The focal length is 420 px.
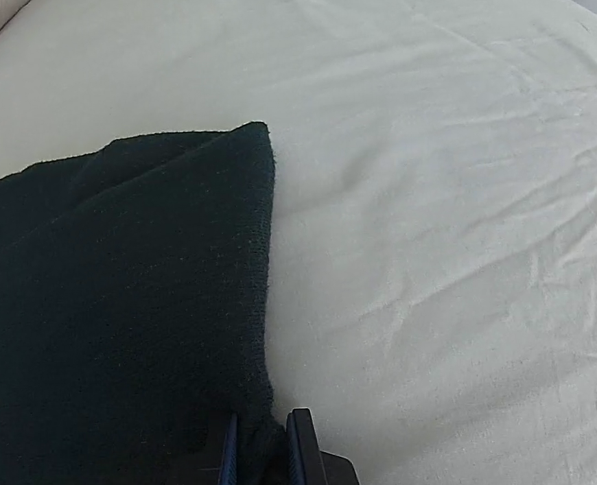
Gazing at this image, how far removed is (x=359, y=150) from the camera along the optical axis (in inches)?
7.64

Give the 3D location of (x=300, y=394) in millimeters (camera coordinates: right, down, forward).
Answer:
(1, 45, 123)

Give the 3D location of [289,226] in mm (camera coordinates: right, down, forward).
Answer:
(-3, -7, 169)

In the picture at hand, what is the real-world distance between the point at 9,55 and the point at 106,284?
0.560 meters

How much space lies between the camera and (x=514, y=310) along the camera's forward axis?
13.0 centimetres

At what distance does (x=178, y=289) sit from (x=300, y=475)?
0.077 metres

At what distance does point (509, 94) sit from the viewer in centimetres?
21.6

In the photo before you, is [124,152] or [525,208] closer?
[525,208]

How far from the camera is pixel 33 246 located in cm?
16.4

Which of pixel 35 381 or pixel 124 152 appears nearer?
pixel 35 381

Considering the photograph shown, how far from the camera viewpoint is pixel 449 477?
9.9cm

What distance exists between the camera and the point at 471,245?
15.0 cm

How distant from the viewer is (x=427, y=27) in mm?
285

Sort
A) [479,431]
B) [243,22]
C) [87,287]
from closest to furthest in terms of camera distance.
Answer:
[479,431]
[87,287]
[243,22]

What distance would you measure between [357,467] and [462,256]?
0.083m

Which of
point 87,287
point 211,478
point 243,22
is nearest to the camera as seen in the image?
point 211,478

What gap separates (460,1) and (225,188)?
0.308 m

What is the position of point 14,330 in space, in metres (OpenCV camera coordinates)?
(-0.111, 0.031, 0.137)

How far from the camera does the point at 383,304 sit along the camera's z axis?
13.9 centimetres

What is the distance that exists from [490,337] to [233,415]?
0.084 metres

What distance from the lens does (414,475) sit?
0.101m

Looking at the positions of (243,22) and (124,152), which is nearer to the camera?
(124,152)

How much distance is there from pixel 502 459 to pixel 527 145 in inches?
5.84
